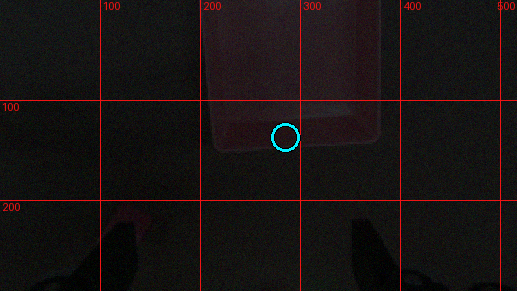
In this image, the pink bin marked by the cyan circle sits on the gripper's right.
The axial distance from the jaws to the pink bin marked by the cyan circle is three hundred ninety-one millimetres.
